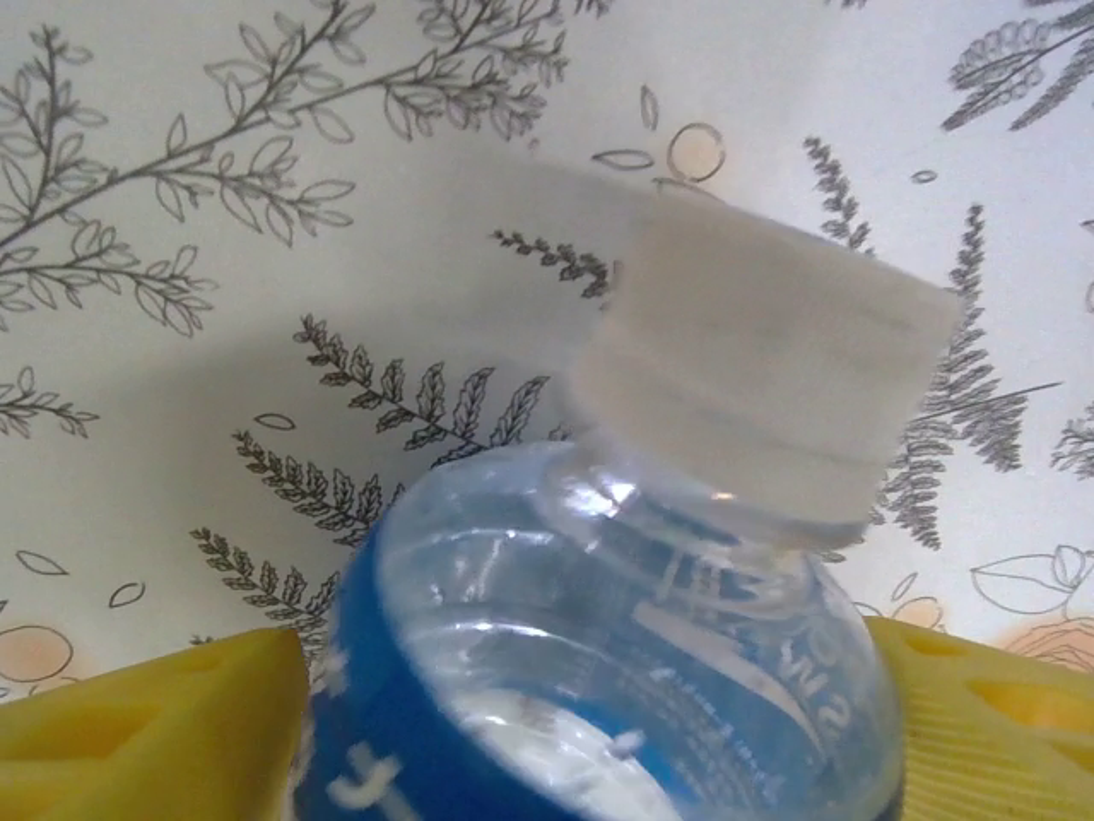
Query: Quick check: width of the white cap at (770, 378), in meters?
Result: My estimate is 0.038 m.
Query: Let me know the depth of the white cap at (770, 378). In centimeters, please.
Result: The camera is 9.3 cm from the white cap at (770, 378).
